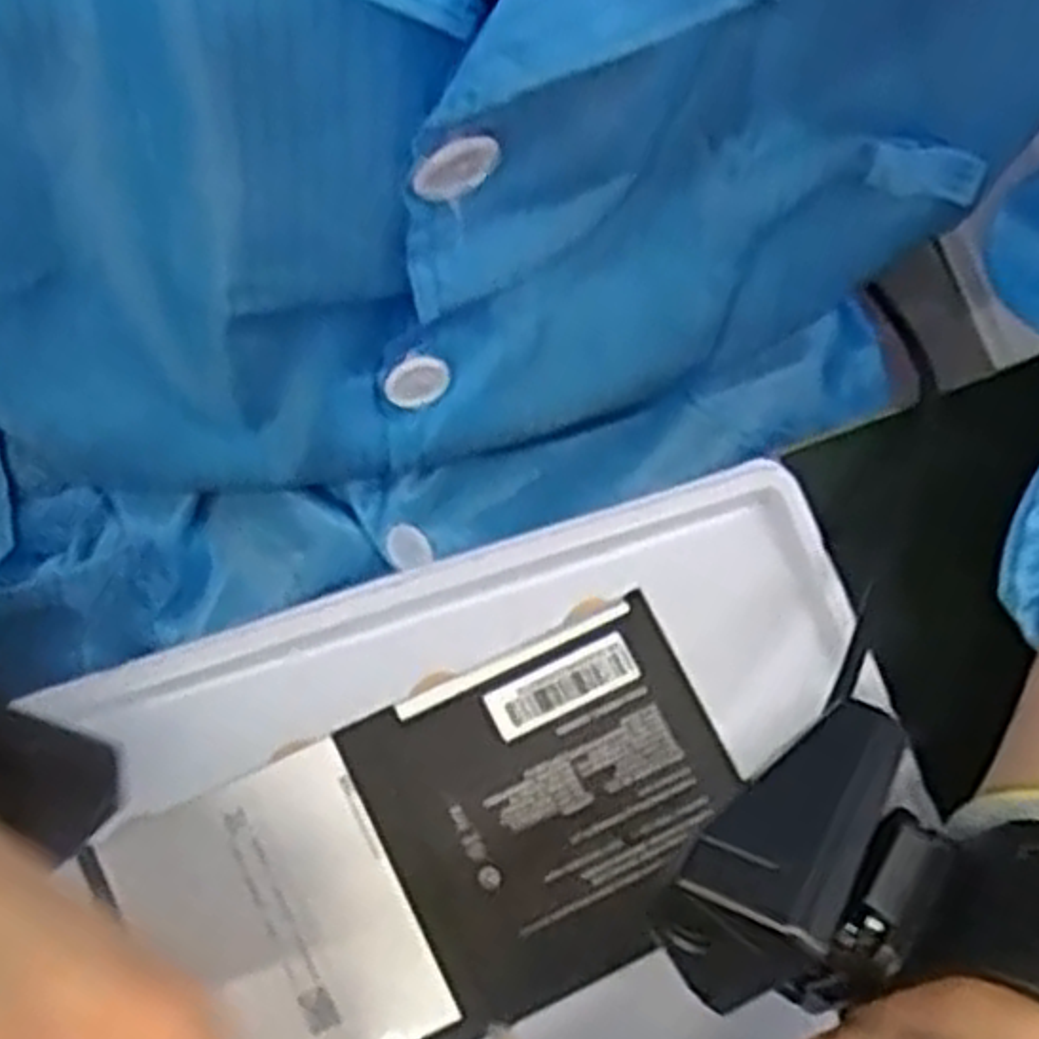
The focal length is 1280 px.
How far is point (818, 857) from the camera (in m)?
0.241
